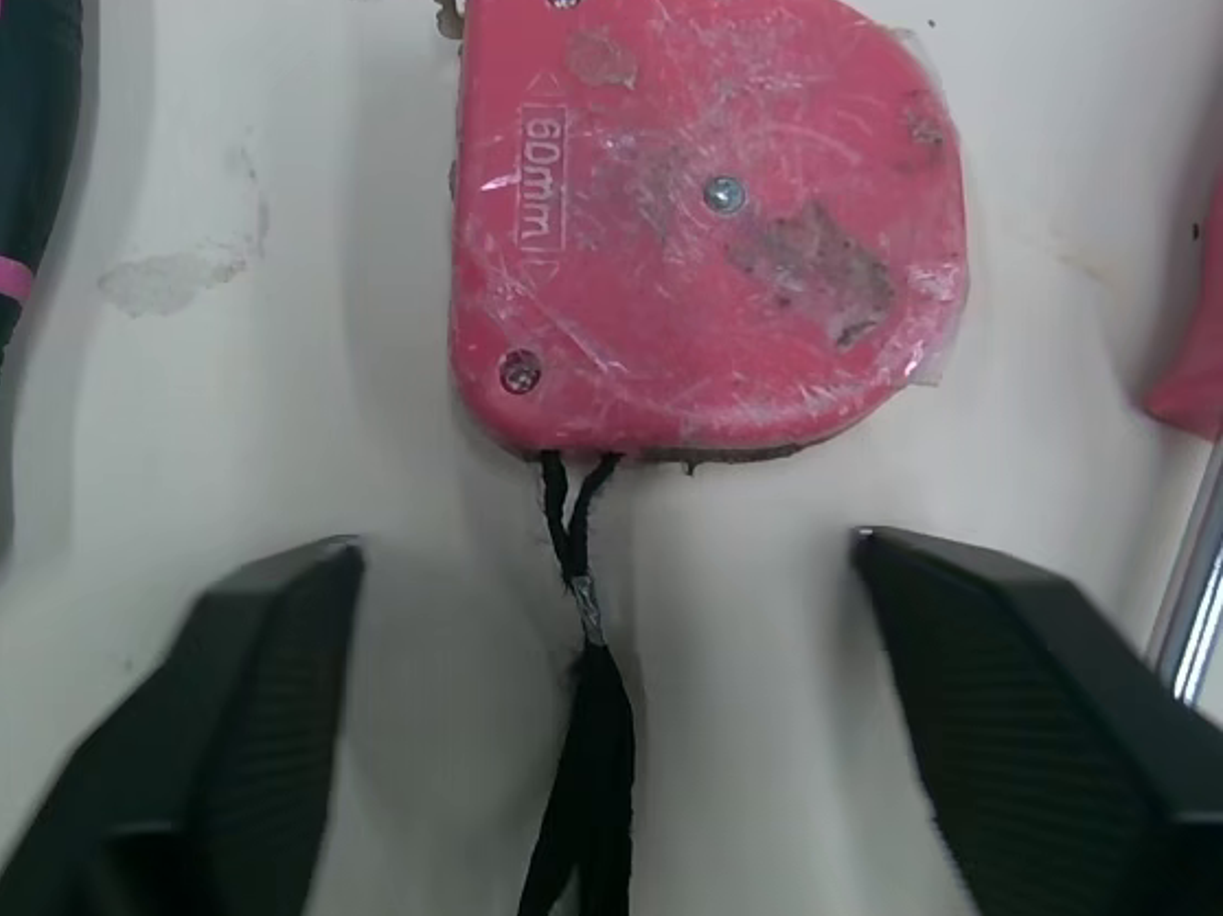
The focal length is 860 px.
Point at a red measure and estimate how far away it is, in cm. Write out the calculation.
Position in the image: (698, 213)
Opposite edges: (451, 203), (966, 226)
Apparent span = √((966 − 451)² + (226 − 203)²) = 516 px
Real span ≈ 5.9 cm
Distance = focal length × real span / apparent span = 860 × 5.9 / 516 = 9.8 cm
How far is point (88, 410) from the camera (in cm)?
10.9
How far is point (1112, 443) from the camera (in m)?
0.107
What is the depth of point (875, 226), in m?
0.097
